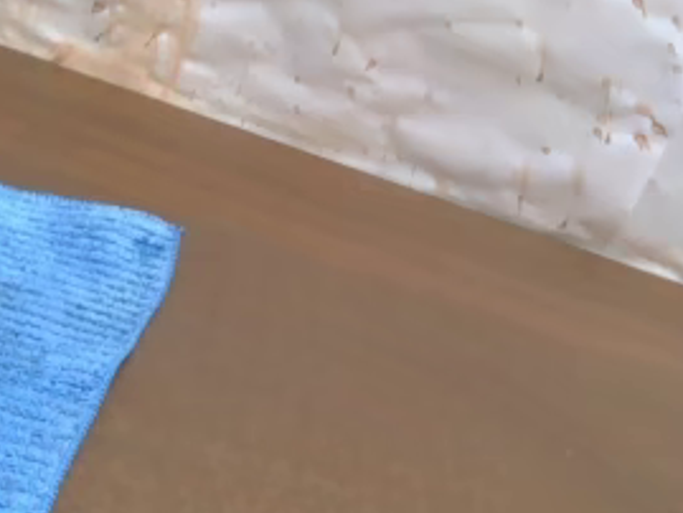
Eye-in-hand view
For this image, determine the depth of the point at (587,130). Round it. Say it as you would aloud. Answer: Sixty-one centimetres
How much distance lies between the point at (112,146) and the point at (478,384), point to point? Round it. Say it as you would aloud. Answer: Twenty-seven centimetres
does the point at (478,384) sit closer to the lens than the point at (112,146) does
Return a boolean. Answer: True
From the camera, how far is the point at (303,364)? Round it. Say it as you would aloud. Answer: Forty centimetres
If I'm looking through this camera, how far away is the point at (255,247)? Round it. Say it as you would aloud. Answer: Forty-eight centimetres
